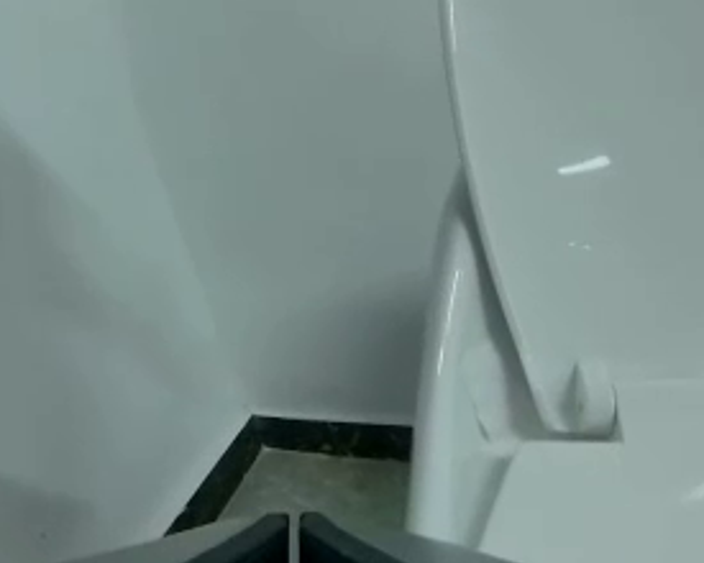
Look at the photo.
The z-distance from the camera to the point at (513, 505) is 0.144 meters.
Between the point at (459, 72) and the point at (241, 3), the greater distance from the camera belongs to the point at (241, 3).
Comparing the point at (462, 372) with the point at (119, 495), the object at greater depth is the point at (119, 495).
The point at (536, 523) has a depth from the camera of 0.136 meters.
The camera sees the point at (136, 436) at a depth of 0.528 meters.
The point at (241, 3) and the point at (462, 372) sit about 0.590 meters from each other.
